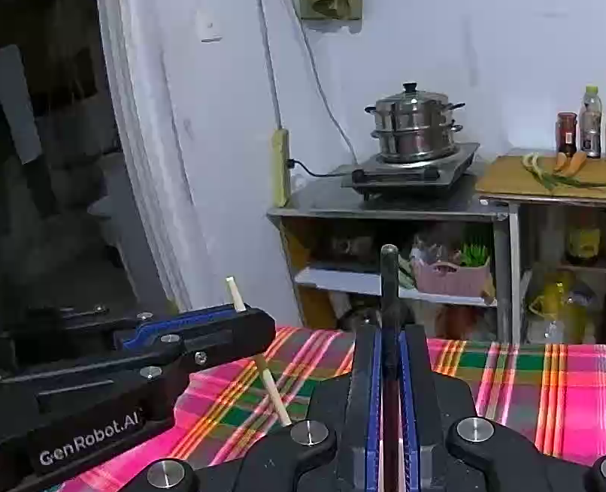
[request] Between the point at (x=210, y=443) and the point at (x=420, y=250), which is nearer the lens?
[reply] point at (x=210, y=443)
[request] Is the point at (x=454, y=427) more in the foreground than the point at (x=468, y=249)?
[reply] yes
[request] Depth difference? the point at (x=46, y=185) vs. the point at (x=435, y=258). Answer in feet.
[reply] 5.1
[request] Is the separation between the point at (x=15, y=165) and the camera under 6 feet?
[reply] no
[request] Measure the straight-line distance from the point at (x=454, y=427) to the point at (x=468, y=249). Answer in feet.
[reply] 3.9
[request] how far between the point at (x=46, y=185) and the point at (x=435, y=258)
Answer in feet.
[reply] 8.8
